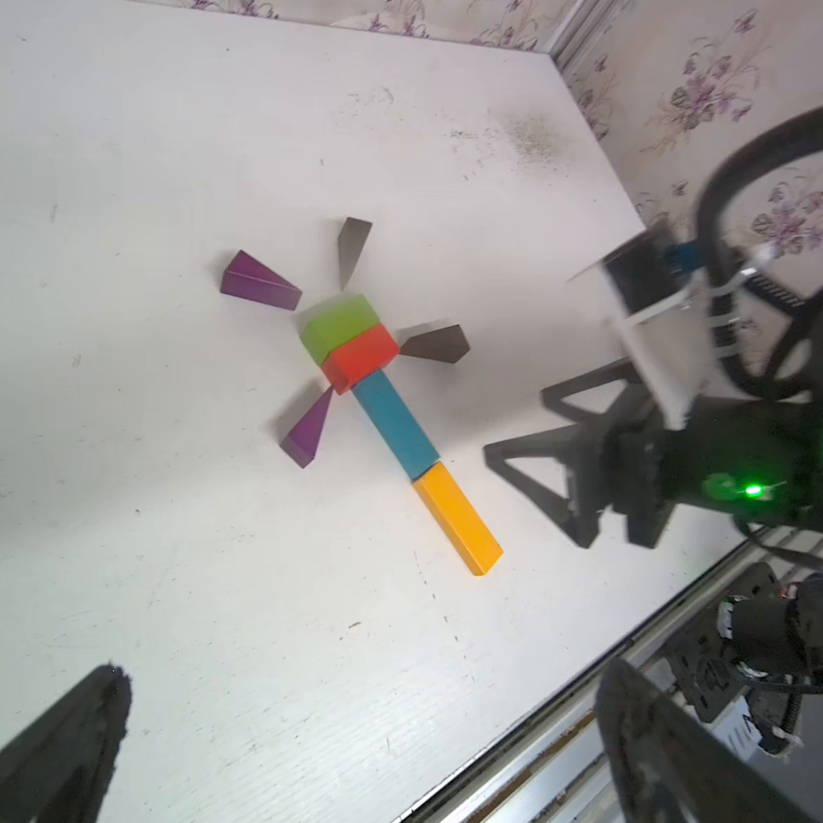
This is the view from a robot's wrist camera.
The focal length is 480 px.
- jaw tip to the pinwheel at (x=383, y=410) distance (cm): 31.5
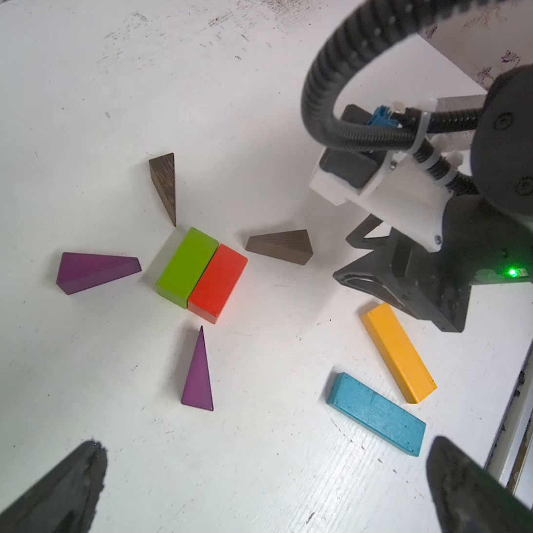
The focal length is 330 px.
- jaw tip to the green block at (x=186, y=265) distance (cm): 21.2
